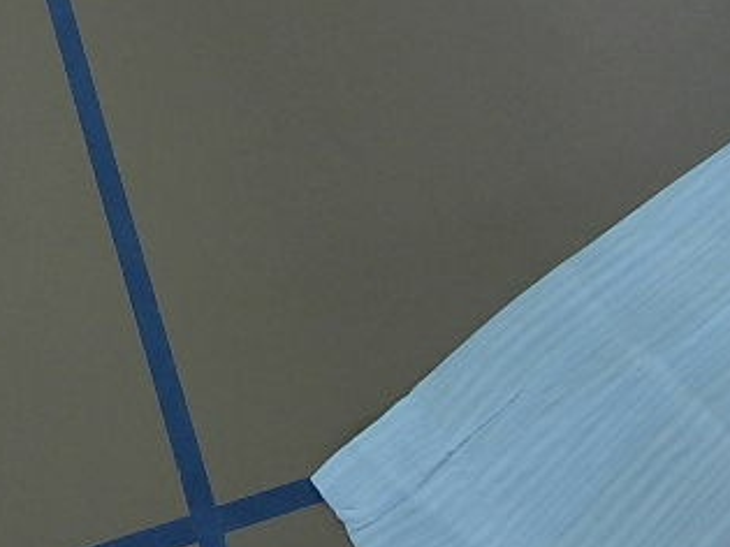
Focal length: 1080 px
Q: Tell me the distance from the camera to the spot at pixel (x=522, y=49). A rough figure will do.
A: Maybe 46 centimeters.
Q: Give the depth of the spot at pixel (x=253, y=529) relative to the camera. A rough figure will do.
A: Depth: 40 centimeters.
Q: What's the distance to the spot at pixel (x=638, y=237) from the camera position? A rough figure will do.
A: Depth: 44 centimeters.
Q: How far is the spot at pixel (x=466, y=144) from me, looking through this camera? A rough figure will do.
A: Roughly 44 centimeters.
Q: Depth reading at the spot at pixel (x=599, y=93)? A rough figure will do.
A: The spot at pixel (x=599, y=93) sits about 45 centimeters away.
